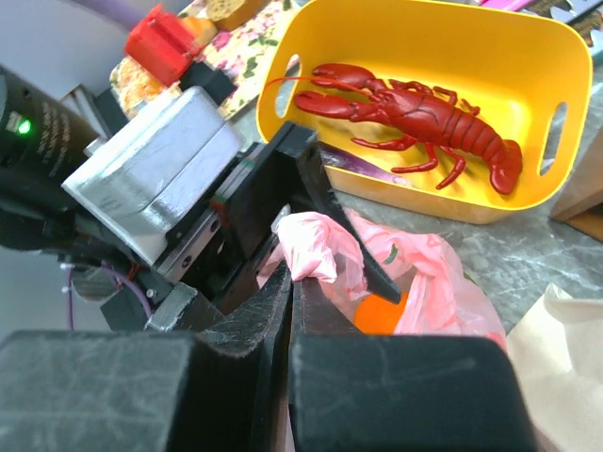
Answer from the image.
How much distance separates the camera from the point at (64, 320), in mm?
roughly 519mm
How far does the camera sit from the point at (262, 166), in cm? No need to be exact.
roughly 17cm
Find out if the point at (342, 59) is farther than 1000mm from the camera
nope
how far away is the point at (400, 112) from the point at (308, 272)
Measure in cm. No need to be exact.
roughly 35cm
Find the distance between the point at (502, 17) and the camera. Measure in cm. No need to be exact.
roughly 37cm
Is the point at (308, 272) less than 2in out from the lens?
nope
